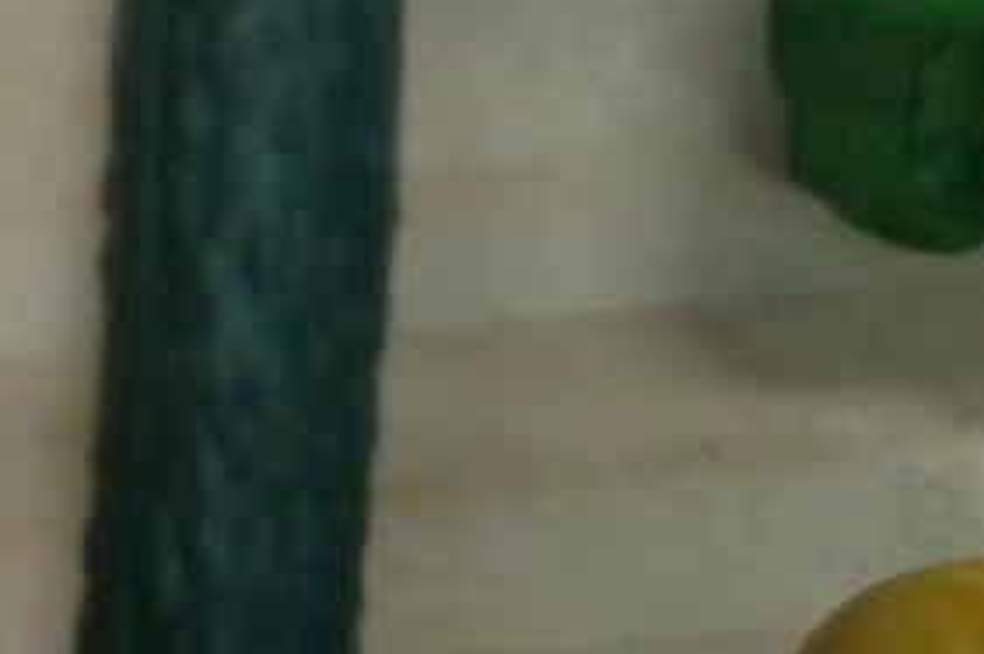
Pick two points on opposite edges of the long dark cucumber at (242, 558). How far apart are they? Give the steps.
Real span ≈ 3.4 cm
Opposite edges: (84, 549), (363, 566)
Span in the image = √((363 - 84)² + (566 - 549)²) = 280 px
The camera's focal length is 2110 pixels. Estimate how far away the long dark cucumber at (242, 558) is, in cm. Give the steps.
Depth = focal length · real span / span in the image = 2110 · 3.4 / 280 = 25.6 cm
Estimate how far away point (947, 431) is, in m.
0.286
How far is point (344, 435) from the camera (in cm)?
26.6
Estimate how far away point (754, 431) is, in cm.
28.9
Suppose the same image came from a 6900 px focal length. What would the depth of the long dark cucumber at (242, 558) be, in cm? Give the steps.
Depth = focal length · real span / span in the image = 6900 · 3.4 / 280 = 83.8 cm
